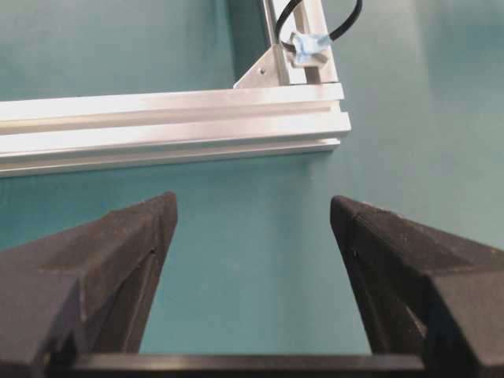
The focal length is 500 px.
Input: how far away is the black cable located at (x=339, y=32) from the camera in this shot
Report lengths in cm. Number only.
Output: 27.3
